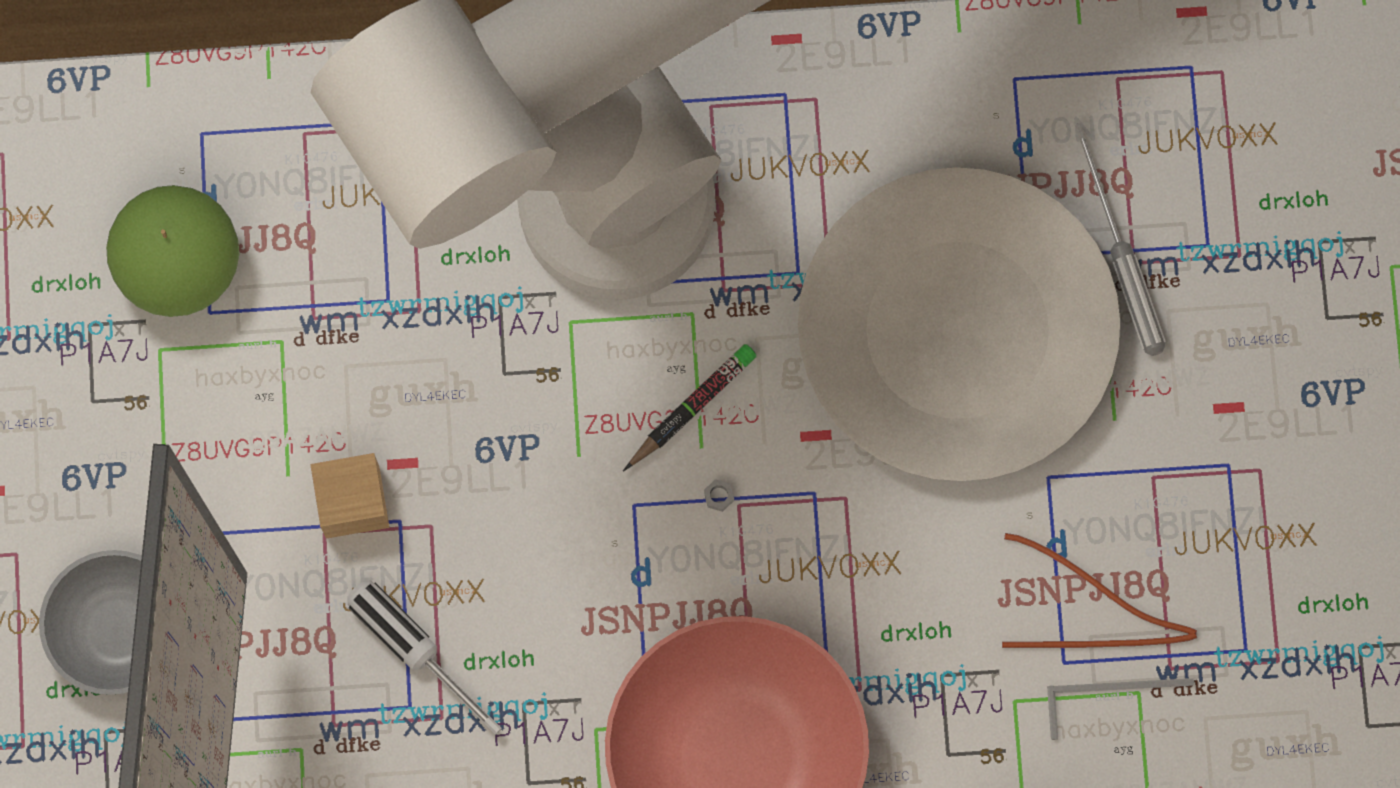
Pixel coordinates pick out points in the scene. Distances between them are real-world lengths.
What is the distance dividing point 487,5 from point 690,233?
0.89 meters

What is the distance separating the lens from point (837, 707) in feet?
8.64

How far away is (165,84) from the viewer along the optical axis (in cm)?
274.6

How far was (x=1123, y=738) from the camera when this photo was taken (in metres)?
2.65

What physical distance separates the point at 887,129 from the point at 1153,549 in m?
0.30

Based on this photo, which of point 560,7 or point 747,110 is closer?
point 560,7

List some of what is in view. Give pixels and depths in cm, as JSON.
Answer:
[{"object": "pencil", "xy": [694, 403], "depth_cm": 268.9}]

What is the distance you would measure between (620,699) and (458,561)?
13.7 cm

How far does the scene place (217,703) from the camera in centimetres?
249.7

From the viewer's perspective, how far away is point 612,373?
106.47 inches

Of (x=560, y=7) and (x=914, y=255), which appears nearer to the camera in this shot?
(x=560, y=7)

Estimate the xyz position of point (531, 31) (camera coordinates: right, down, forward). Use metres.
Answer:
(-0.087, -0.188, 2.357)

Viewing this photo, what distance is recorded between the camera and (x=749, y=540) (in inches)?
105.58

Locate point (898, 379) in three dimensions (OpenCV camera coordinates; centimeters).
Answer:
(11.8, -0.9, 269.8)

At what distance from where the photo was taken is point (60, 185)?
107.60 inches

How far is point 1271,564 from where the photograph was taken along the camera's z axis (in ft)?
8.78

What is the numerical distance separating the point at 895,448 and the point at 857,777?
7.86 inches
